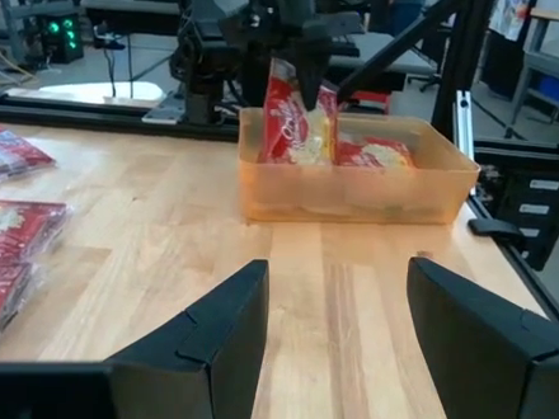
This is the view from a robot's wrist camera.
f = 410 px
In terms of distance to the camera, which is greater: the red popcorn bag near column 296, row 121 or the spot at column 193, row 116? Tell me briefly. Looks like the spot at column 193, row 116.
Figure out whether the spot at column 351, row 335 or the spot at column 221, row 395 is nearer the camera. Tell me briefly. The spot at column 221, row 395, by the look of it.
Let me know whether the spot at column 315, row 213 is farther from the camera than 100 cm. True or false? False
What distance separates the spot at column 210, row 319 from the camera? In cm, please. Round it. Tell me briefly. The camera is 7 cm from the spot at column 210, row 319.
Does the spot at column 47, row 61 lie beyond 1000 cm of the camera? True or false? False
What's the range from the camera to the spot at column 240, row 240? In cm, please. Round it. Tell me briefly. It's roughly 39 cm from the lens.
